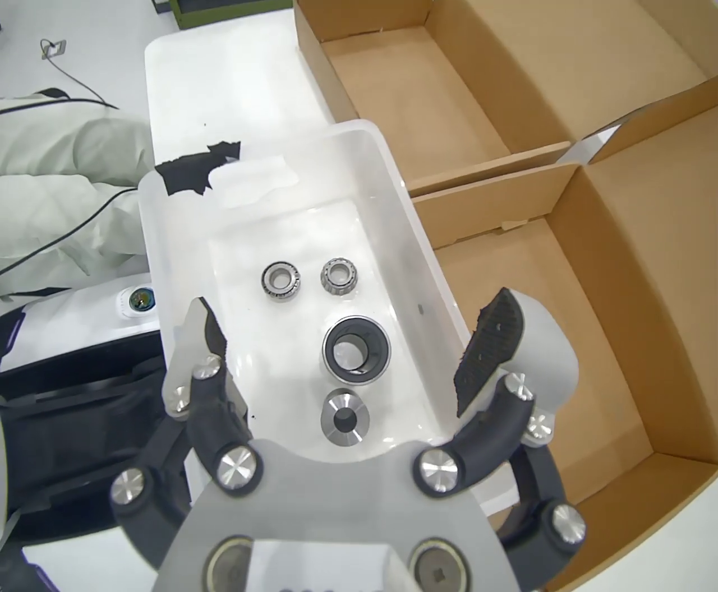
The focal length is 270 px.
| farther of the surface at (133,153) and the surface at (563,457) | The surface at (133,153). |
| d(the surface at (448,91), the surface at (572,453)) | 452 mm. |
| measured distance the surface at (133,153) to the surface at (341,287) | 531 mm. |
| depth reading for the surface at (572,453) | 241 mm. |
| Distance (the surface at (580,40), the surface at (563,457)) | 464 mm. |
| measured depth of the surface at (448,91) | 355 mm. |
